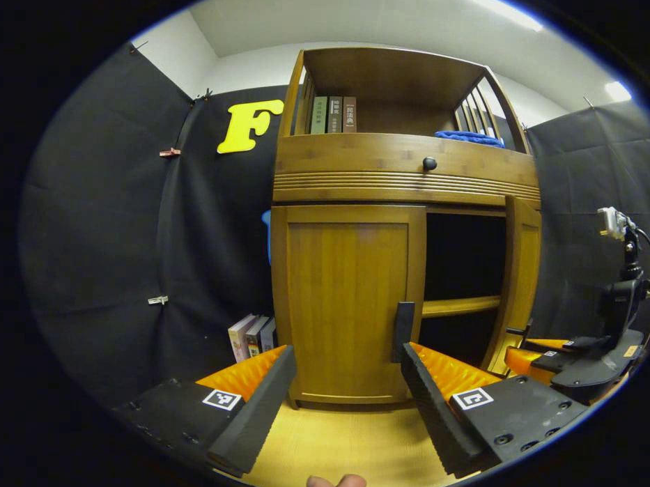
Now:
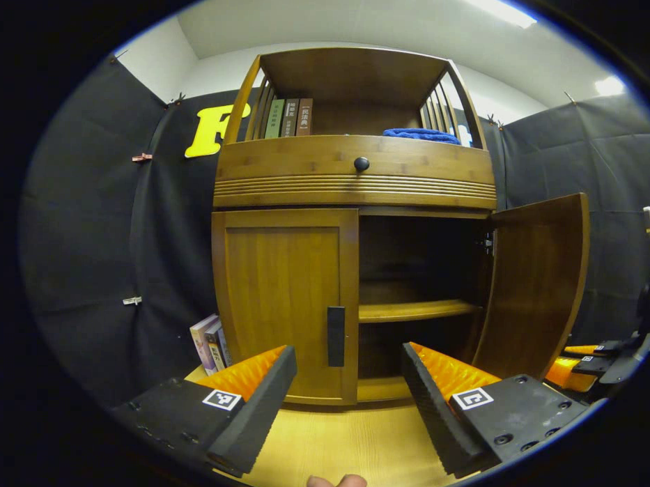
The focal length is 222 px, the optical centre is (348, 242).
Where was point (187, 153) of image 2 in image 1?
[220, 149]
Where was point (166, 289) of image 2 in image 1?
[195, 289]
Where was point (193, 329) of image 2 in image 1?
[231, 330]
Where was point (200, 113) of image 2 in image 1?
[231, 109]
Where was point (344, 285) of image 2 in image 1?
[411, 281]
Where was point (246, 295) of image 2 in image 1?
[307, 293]
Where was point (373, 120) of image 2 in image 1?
[412, 121]
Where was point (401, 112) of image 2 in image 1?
[437, 114]
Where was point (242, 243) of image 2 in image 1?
[305, 239]
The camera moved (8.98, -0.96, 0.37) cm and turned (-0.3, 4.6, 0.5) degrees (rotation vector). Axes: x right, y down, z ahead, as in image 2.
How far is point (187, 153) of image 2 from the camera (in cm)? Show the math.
In image 1: (220, 149)
Lens distortion: too large to triangulate
Depth ≈ 72.2 cm
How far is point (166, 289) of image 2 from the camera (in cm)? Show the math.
In image 1: (195, 289)
Lens distortion: too large to triangulate
Depth ≈ 73.5 cm
